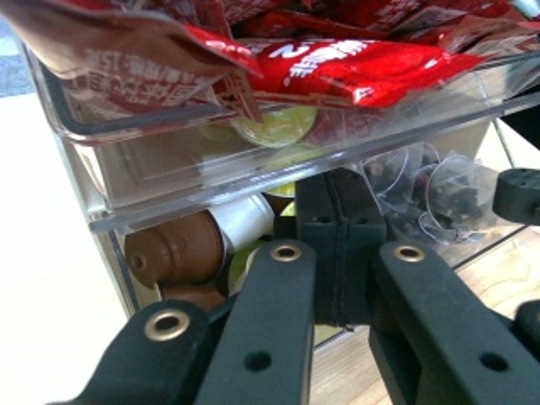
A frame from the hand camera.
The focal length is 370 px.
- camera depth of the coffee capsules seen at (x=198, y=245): 191 mm
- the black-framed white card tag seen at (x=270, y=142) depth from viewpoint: not in view
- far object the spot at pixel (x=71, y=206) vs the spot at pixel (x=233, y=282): the spot at pixel (x=71, y=206)
